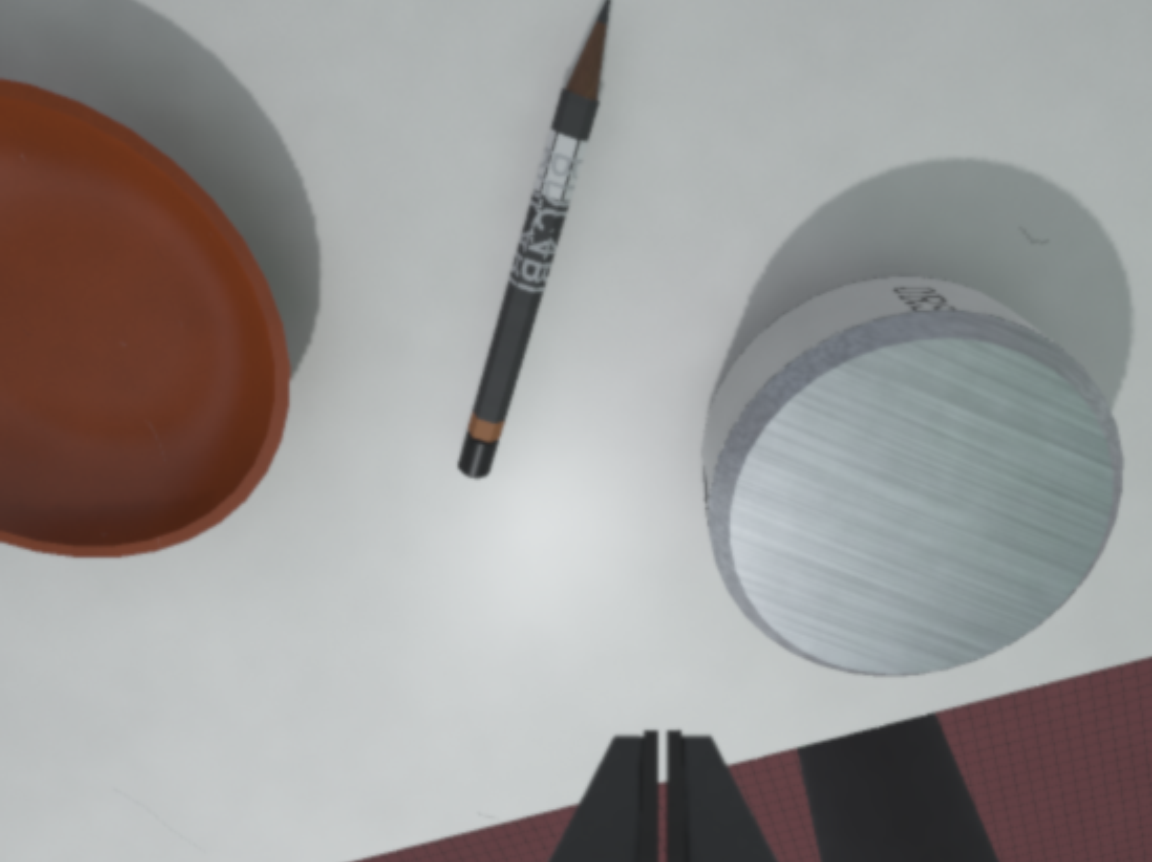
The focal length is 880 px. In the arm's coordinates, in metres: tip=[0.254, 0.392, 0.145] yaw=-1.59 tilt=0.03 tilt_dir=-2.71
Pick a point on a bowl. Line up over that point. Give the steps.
Bowl: pixel (124, 340)
Where the gripper would land: (655, 391)
Gap right in the picture ≈ -0.114 m
Gap up in the picture ≈ 0.015 m
Picture right, in the arm's axes = (cos(yaw), sin(yaw)) = (cos(-1.59), sin(-1.59)) = (-0.019, -1.000)
Picture up, in the arm's axes = (-sin(yaw), cos(yaw)) = (1.000, -0.019)
Move = gap right × picture right + gap up × picture up = -0.114 × (-0.019, -1.000) + 0.015 × (1.000, -0.019) = (0.017, 0.114) m
New position = tip + move = (0.254, 0.392) + (0.017, 0.114) = (0.271, 0.506) m
Length of the move = √(0.017² + 0.114²) = 0.115 m
Lined up before moving (within 0.02 m)? 0.115 ≥ 0.02, so no
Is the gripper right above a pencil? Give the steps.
Pencil: pixel (536, 252)
Where the gripper would land: (655, 391)
Gap right in the picture ≈ -0.025 m
Gap up in the picture ≈ 0.035 m
Picture right, in the arm's axes = (cos(yaw), sin(yaw)) = (cos(-1.59), sin(-1.59)) = (-0.019, -1.000)
Picture up, in the arm's axes = (-sin(yaw), cos(yaw)) = (1.000, -0.019)
Move = gap right × picture right + gap up × picture up = -0.025 × (-0.019, -1.000) + 0.035 × (1.000, -0.019) = (0.035, 0.024) m
New position = tip + move = (0.254, 0.392) + (0.035, 0.024) = (0.289, 0.416) m
Length of the move = √(0.035² + 0.024²) = 0.042 m
Lined up (within 0.02 m)? 0.042 ≥ 0.02, so no
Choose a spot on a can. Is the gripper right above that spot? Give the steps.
Can: pixel (907, 477)
Where the gripper would land: (655, 391)
Gap right in the picture ≈ 0.049 m
Gap up in the picture ≈ -0.004 m
Picture right, in the arm's axes = (cos(yaw), sin(yaw)) = (cos(-1.59), sin(-1.59)) = (-0.019, -1.000)
Picture up, in the arm's axes = (-sin(yaw), cos(yaw)) = (1.000, -0.019)
Move = gap right × picture right + gap up × picture up = 0.049 × (-0.019, -1.000) + (-0.004) × (1.000, -0.019) = (-0.005, -0.049) m
New position = tip + move = (0.254, 0.392) + (-0.005, -0.049) = (0.249, 0.343) m
Length of the move = √((-0.005)² + (-0.049)²) = 0.049 m
Lined up (within 0.02 m)? 0.049 ≥ 0.02, so no
